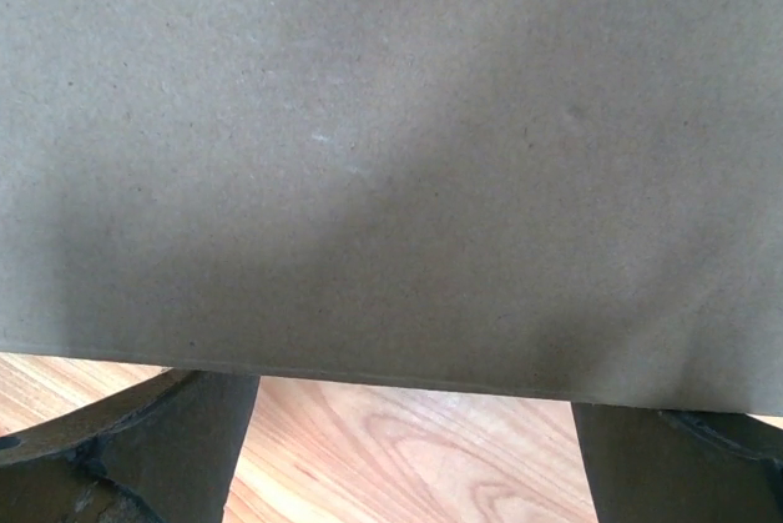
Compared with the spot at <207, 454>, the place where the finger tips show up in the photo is higher.
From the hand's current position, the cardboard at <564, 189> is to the right.
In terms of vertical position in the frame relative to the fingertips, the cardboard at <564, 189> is further up.
